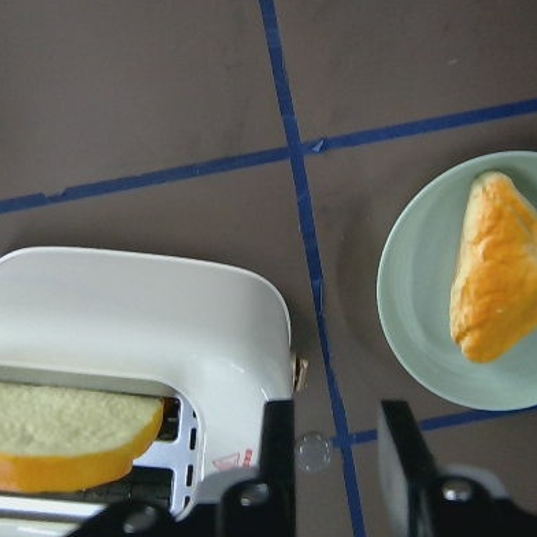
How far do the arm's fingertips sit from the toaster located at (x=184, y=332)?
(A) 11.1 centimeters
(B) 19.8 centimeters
(B)
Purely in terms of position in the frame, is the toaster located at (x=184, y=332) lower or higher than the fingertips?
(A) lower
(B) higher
(B)
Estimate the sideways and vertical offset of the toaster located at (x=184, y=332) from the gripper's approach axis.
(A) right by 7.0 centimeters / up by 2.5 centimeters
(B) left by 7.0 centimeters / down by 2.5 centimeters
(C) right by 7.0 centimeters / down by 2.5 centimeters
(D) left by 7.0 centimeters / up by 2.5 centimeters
(B)
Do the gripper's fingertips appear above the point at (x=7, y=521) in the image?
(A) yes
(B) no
(A)
